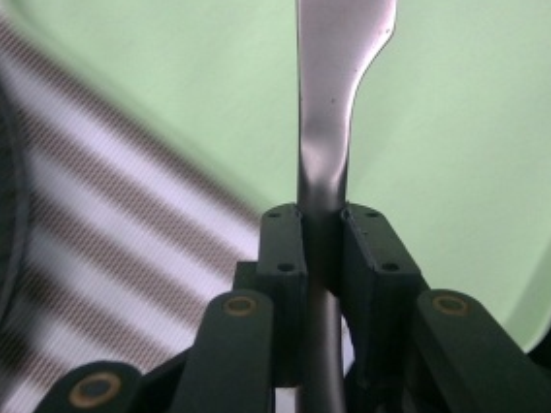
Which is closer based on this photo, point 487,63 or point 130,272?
point 130,272

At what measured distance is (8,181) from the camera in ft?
0.491

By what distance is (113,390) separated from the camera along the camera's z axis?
2.03 inches

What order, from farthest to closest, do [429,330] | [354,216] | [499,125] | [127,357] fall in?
1. [499,125]
2. [127,357]
3. [354,216]
4. [429,330]

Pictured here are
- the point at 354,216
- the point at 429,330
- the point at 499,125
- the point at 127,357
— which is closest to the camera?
the point at 429,330

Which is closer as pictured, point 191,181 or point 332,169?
point 332,169

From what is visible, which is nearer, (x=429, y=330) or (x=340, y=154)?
(x=429, y=330)

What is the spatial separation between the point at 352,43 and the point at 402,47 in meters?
0.120

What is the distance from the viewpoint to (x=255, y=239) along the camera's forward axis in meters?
0.176

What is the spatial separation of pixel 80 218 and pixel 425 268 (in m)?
0.148

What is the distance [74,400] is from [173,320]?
0.393ft

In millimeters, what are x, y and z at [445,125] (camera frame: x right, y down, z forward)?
(81, -39, 199)

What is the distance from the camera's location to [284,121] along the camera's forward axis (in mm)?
185

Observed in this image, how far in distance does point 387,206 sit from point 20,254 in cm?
14.5

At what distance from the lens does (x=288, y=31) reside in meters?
0.191

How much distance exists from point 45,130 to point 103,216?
0.040m

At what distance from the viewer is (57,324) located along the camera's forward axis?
0.527 ft

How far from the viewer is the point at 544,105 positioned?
21.2 centimetres

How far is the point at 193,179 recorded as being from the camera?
0.573ft

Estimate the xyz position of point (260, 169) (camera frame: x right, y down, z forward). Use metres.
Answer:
(-0.006, -0.016, 0.180)

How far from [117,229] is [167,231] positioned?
1.9 centimetres

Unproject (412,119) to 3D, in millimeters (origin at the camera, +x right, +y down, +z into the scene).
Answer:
(64, -41, 196)

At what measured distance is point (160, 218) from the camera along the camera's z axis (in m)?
0.171
